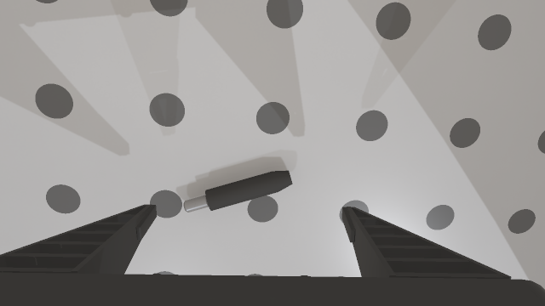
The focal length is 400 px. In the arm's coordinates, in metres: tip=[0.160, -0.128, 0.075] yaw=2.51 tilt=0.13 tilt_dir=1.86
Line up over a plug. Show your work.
Plug: at (240, 191)
Where the gripper would land: (247, 193)
Offset right in the picture ≈ -0.004 m
Offset up in the picture ≈ 0.000 m
Picture right, in the arm's axes = (cos(yaw), sin(yaw)) = (cos(2.51), sin(2.51)) = (-0.807, 0.590)
Picture up, in the arm's axes = (-sin(yaw), cos(yaw)) = (-0.590, -0.807)
Move = offset right · picture right + offset up · picture up = -0.004 · (-0.807, 0.590) + 0.000 · (-0.590, -0.807) = (0.003, -0.002) m
New position = tip + move = (0.160, -0.128) + (0.003, -0.002) = (0.163, -0.130) m
Distance to move = √(0.003² + (-0.002)²) = 0.004 m
Lined up to begin with (within 0.02 m)? 0.004 < 0.02, so yes
